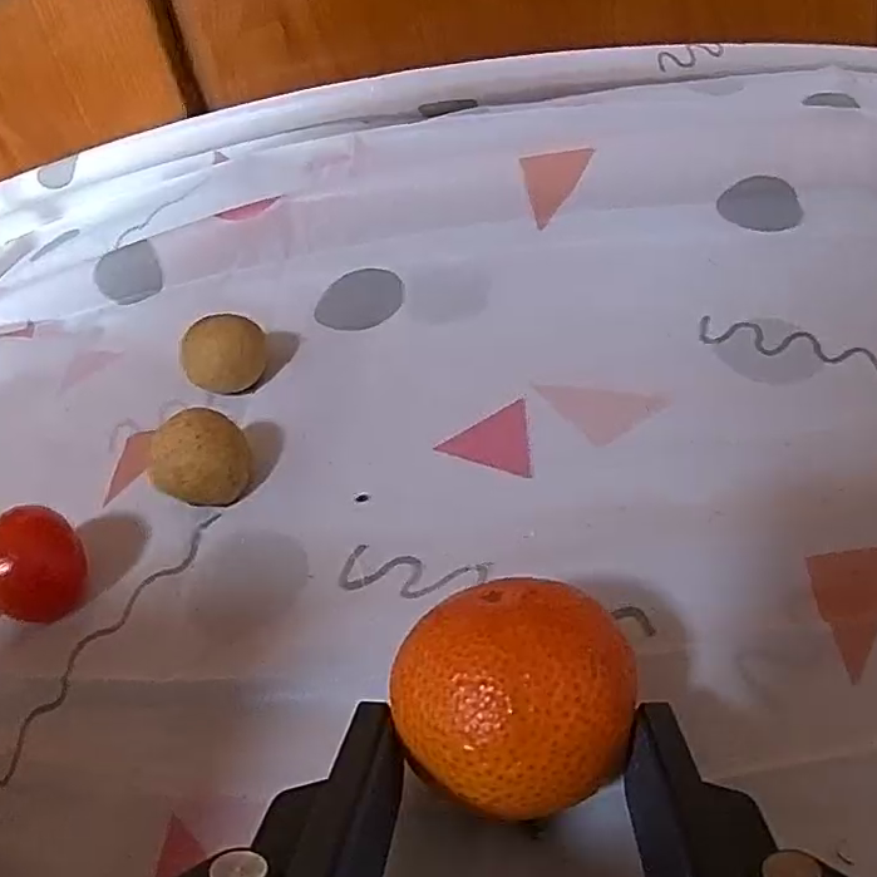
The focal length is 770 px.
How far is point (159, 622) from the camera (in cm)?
16.4
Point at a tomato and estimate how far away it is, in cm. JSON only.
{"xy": [29, 550], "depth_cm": 15.7}
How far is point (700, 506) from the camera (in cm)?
16.7
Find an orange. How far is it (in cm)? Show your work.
Location: (517, 680)
Endpoints: (408, 752), (626, 643)
Span in the image = √((626 − 408)² + (752 − 643)²) = 244 px
True span ≈ 3.7 cm
Depth = focal length × true span ÷ span in the image = 770 × 3.7 ÷ 244 = 11.7 cm
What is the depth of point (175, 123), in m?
0.376
